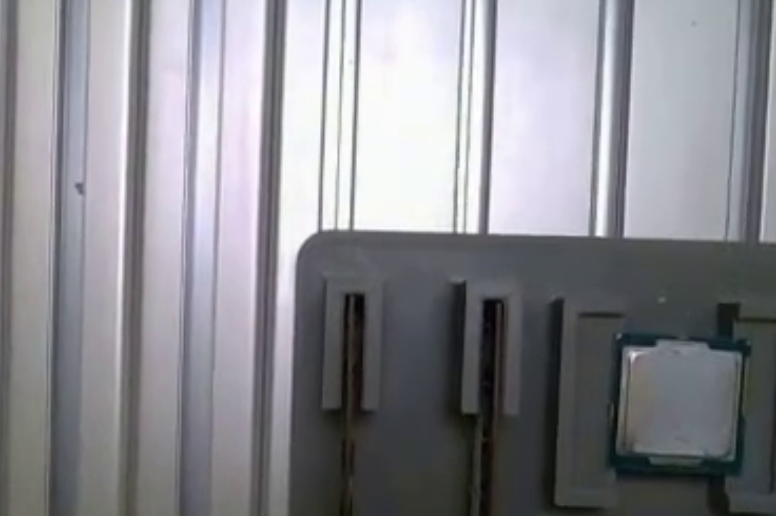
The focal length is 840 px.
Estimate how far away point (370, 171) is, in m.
0.24
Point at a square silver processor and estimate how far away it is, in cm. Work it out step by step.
Position in the image: (680, 401)
Edges: (674, 464), (684, 340)
Span in pixels = √((684 - 674)² + (464 - 340)²) = 124 px
Real span ≈ 3.4 cm
Distance from the camera = focal length · real span / span in pixels = 840 · 3.4 / 124 = 23.0 cm
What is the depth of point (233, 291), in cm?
24.6
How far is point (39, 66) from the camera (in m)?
0.25
